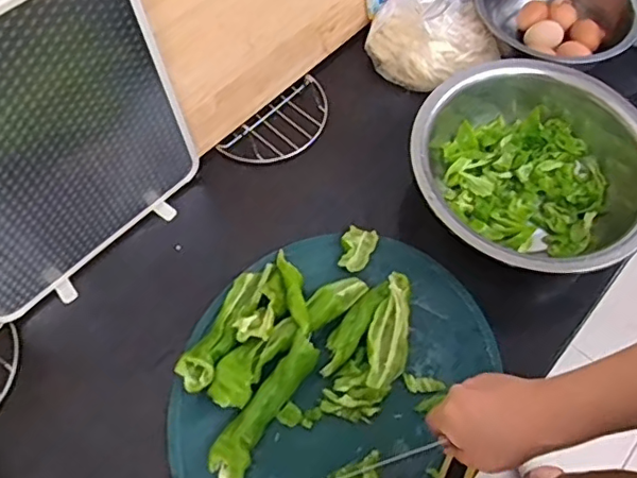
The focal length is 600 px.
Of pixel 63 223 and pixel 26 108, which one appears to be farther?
pixel 63 223

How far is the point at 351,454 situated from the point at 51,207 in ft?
1.304

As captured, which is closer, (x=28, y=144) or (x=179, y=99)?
(x=28, y=144)

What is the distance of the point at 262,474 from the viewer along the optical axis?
2.041 ft

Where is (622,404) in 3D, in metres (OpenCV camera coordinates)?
(0.225, 0.120, 0.449)

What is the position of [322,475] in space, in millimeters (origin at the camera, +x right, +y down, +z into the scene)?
(6, 228, 623)

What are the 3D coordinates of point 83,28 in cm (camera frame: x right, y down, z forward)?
(-20.2, -18.3, 50.6)

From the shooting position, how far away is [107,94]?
0.581 metres

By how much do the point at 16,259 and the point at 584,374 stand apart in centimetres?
56.0

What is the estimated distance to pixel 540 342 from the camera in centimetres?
73.2

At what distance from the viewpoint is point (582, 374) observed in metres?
0.475

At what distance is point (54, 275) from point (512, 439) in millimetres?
521

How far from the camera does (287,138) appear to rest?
2.648ft

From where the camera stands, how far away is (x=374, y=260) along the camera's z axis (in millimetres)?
720

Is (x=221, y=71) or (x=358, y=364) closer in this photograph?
(x=358, y=364)

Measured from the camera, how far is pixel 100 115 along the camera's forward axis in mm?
592

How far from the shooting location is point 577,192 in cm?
70.9

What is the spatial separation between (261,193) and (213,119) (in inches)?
4.49

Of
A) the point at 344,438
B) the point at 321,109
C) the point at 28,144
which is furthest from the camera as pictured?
the point at 321,109

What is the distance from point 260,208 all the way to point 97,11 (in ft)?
1.117

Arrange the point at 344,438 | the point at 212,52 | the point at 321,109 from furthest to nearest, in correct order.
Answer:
the point at 321,109 → the point at 212,52 → the point at 344,438

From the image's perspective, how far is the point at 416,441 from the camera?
0.628m

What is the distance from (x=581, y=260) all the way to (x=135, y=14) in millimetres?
501
